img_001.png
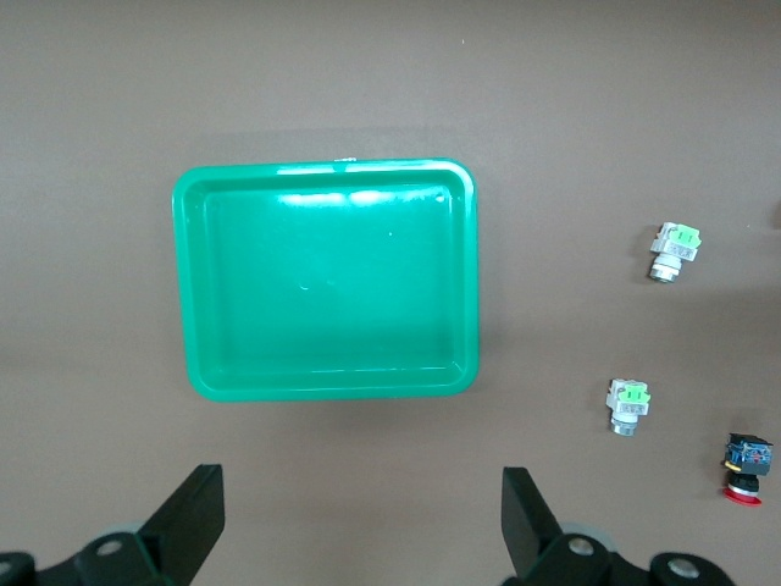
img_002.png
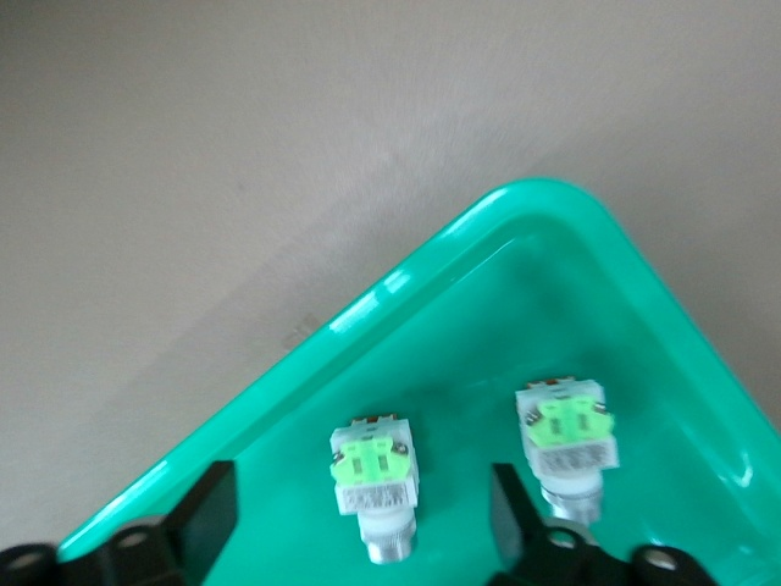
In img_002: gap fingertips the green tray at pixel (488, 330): 9.7 cm
